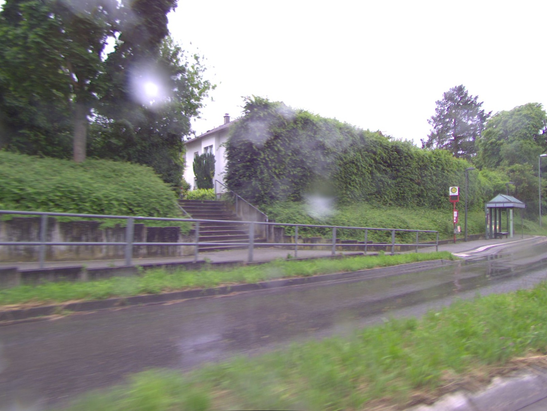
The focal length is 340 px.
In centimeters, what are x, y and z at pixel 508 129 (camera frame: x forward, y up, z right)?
(4452, 945, 3035)

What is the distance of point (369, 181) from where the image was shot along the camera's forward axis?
19.2 metres

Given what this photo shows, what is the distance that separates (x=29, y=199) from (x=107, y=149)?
27.0 feet

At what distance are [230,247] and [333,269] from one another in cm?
371

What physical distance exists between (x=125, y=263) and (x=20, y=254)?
9.02 feet

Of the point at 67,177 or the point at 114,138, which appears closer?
the point at 67,177

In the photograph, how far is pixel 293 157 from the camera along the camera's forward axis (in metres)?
14.7

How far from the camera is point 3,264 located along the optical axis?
641 cm

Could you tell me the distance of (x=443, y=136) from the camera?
59.0 m

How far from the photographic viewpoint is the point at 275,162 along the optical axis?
541 inches

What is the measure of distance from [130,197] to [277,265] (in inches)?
174

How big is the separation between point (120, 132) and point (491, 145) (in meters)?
47.8

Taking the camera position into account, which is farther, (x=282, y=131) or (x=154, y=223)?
(x=282, y=131)

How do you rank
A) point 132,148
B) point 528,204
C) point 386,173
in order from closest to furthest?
point 132,148, point 386,173, point 528,204

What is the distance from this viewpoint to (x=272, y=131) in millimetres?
13753

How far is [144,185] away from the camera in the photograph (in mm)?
9567

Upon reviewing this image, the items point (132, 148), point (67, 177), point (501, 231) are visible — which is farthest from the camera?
point (501, 231)

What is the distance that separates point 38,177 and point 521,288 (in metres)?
10.6

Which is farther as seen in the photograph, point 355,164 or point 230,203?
point 355,164

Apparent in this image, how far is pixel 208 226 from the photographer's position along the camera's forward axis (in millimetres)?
12158

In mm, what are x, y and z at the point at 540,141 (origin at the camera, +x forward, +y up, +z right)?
(47626, 8458, 36877)

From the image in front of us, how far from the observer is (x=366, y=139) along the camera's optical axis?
59.9ft

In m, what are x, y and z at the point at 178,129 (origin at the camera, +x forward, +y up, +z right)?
(16.82, 3.67, -4.80)
